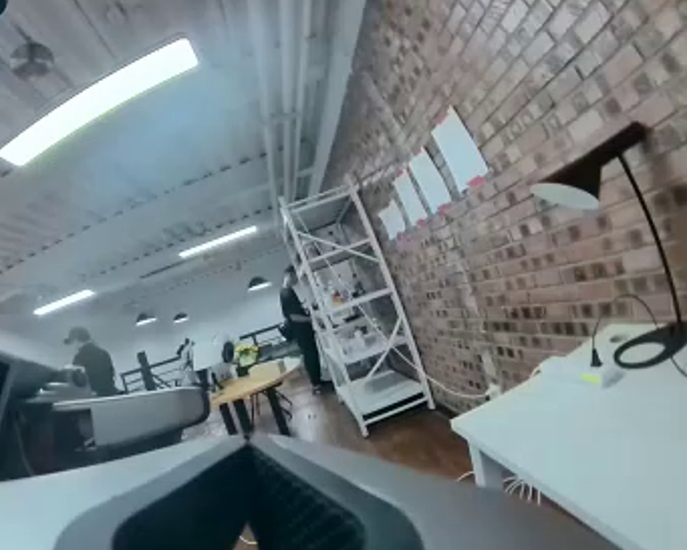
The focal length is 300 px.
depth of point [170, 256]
383 cm.
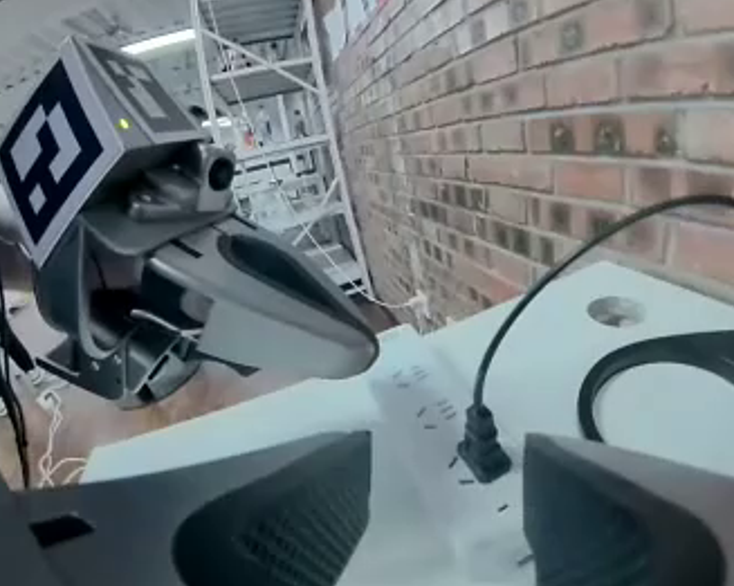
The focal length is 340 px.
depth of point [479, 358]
27 cm.
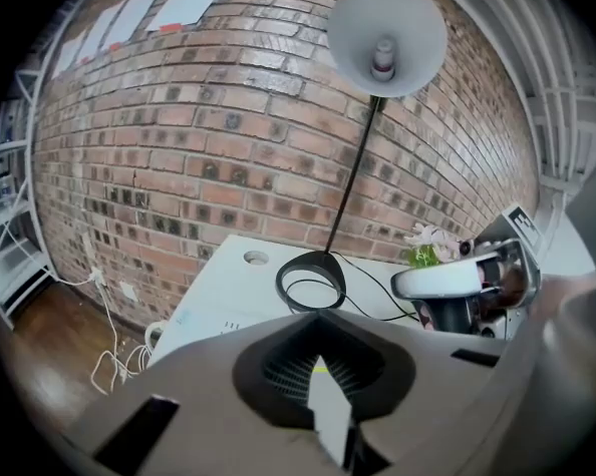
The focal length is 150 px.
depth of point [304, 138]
33 cm.
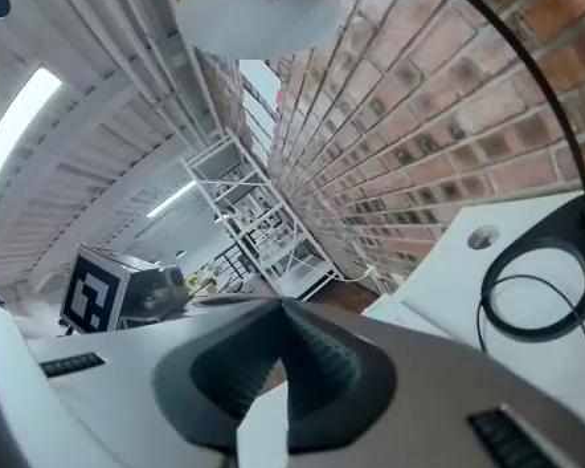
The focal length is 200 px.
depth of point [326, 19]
12 cm.
